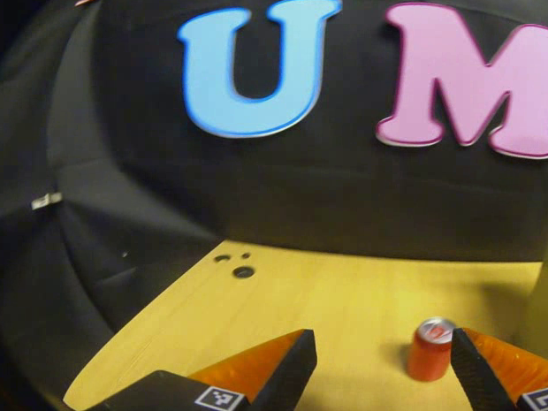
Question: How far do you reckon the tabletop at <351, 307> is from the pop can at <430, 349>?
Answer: 258 mm

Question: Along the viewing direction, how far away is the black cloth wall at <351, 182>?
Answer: 562 mm

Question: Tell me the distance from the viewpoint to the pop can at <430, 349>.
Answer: 269 mm

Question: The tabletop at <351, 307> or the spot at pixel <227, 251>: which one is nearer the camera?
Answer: the tabletop at <351, 307>

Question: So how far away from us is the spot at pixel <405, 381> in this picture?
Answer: 318 mm

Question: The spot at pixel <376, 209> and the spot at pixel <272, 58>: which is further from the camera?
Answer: the spot at pixel <376, 209>

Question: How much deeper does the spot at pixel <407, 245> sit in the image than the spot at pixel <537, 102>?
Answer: 279 mm

